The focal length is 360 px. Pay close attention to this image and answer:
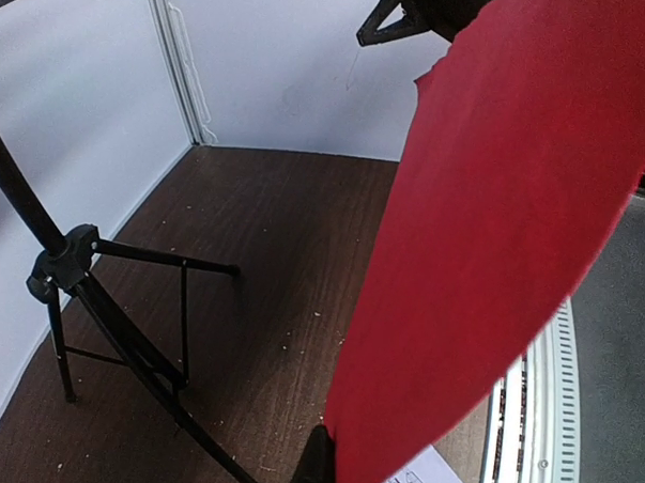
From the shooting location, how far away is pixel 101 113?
59.5 centimetres

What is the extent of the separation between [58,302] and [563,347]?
1.981 ft

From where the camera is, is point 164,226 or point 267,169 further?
point 267,169

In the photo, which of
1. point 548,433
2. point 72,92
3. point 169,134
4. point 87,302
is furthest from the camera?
point 169,134

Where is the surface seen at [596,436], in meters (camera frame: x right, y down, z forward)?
(0.348, 0.245, 0.317)

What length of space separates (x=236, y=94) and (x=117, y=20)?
33.7 centimetres

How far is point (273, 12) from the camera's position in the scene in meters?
0.63

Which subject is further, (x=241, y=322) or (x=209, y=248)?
(x=209, y=248)

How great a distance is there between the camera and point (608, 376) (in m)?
0.37

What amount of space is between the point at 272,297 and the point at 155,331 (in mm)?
189

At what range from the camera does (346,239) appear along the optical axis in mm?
591

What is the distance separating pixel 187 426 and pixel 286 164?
59.0cm

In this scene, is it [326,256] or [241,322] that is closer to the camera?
[241,322]

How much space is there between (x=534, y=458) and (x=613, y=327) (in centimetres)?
25.3

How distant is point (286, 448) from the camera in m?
0.37

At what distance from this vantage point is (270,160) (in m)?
0.77

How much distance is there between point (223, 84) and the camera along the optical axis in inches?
31.09

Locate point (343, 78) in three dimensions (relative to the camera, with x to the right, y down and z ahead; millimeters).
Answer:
(43, -340, 699)

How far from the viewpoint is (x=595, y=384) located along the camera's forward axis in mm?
365

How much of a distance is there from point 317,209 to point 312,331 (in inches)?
9.67

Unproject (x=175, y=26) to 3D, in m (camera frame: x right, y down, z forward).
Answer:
(-0.341, -0.501, 0.689)

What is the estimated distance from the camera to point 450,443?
35.3 cm

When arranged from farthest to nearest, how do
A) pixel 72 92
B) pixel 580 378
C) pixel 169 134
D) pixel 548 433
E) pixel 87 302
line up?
pixel 169 134, pixel 72 92, pixel 580 378, pixel 548 433, pixel 87 302
